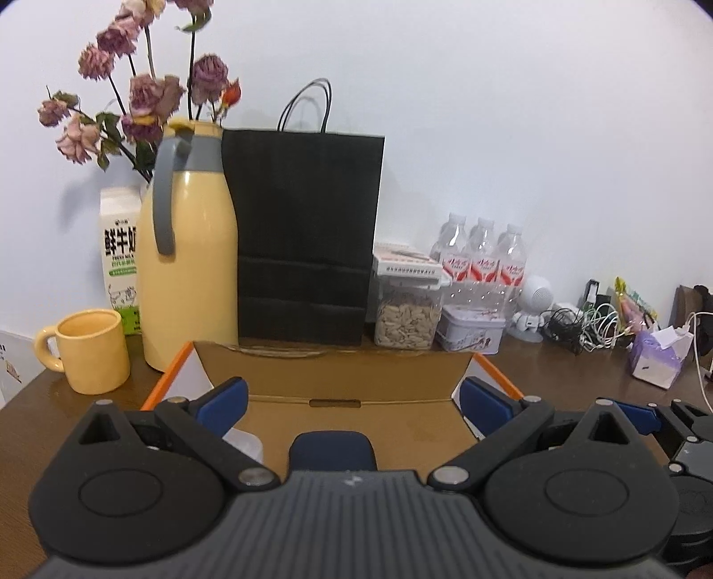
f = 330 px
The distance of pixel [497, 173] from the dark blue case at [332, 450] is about 22.8in.
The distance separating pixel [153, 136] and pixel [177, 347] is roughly 11.3in.
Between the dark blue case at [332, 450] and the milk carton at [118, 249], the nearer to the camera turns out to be the dark blue case.
